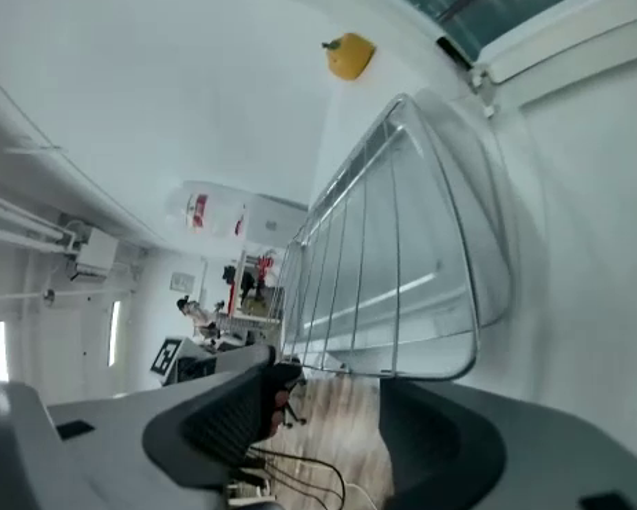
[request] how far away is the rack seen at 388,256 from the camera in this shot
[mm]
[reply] Somewhere near 172 millimetres.
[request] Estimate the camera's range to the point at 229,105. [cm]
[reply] About 55.1 centimetres from the camera.
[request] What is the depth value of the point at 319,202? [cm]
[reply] Roughly 30.2 centimetres.
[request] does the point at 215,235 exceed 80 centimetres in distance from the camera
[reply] Yes.
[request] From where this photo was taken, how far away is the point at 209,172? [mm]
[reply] Estimated at 958 millimetres.
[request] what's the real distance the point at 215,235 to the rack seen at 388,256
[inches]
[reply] It comes to 47.8 inches.
